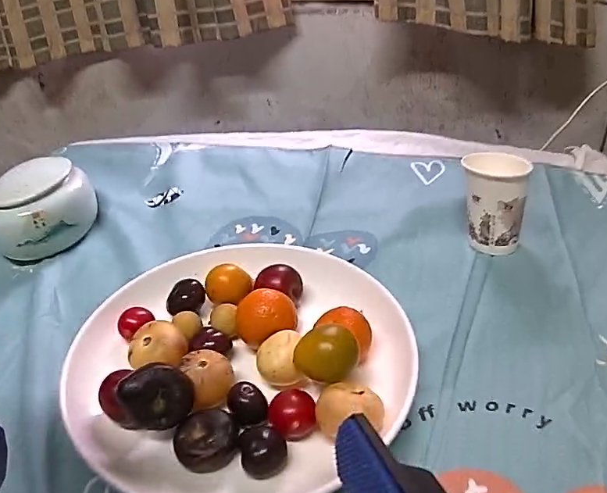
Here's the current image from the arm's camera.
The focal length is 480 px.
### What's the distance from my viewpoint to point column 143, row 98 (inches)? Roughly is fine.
about 45 inches

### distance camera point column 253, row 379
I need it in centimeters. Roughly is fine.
about 33 centimeters

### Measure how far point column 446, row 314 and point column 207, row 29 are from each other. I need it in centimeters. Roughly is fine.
about 81 centimeters

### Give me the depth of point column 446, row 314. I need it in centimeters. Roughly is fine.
about 38 centimeters

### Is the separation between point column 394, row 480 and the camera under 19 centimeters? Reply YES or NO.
YES

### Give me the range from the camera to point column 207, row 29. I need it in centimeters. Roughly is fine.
about 93 centimeters

